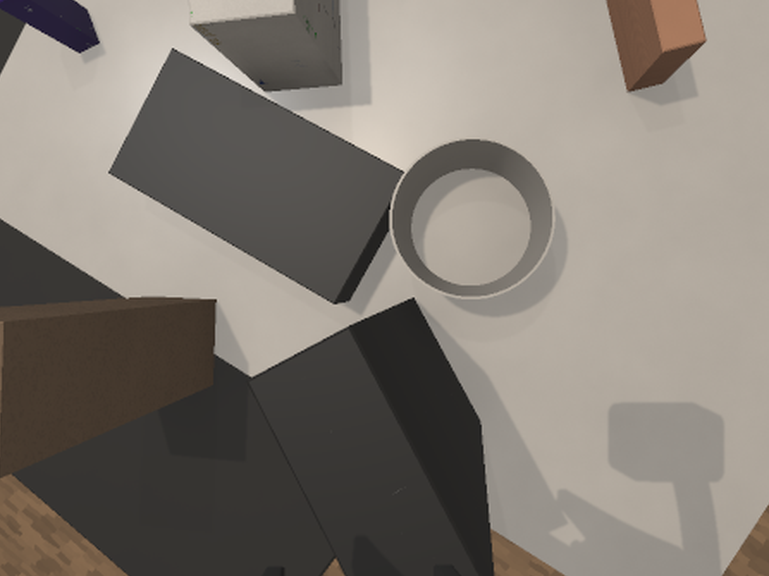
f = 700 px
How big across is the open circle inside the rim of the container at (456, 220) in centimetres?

8

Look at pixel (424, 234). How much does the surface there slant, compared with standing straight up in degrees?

90

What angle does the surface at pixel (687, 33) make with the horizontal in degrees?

1

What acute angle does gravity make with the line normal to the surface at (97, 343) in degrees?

90

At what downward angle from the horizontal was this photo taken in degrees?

83

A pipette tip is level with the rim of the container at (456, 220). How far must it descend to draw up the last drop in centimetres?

7

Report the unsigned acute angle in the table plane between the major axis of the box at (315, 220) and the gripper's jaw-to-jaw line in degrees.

29

